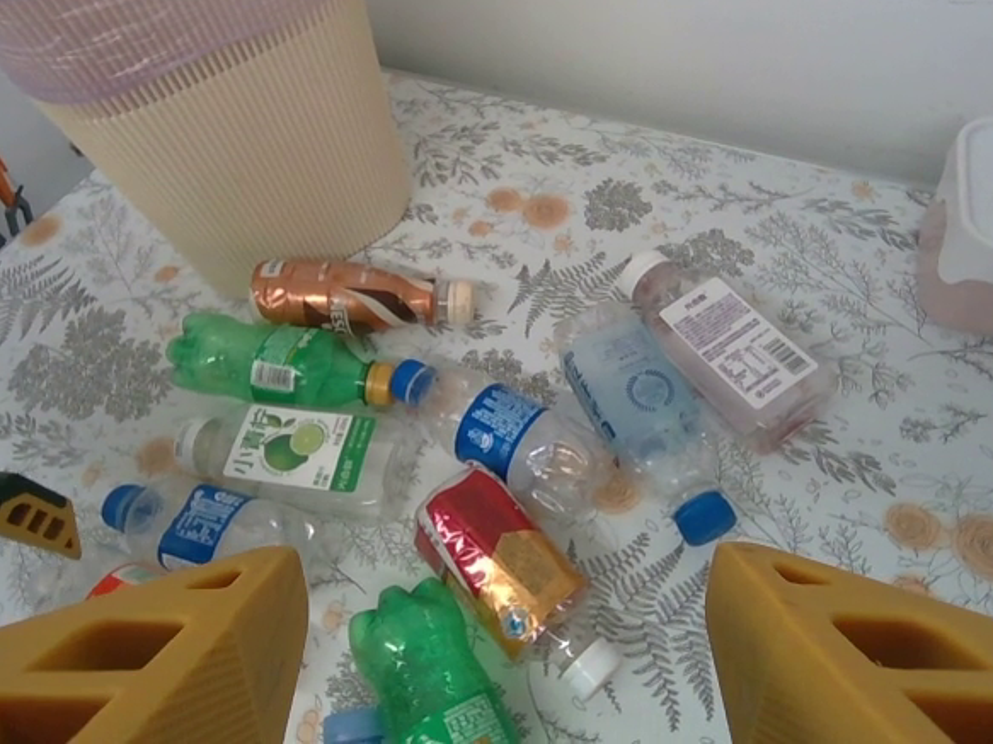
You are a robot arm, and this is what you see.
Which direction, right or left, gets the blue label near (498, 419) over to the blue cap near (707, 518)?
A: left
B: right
B
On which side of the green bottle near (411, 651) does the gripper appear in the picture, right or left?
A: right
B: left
A
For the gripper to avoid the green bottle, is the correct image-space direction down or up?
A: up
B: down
A
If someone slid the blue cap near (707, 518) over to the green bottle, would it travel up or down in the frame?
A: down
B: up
A
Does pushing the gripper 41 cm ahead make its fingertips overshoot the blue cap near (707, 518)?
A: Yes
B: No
A
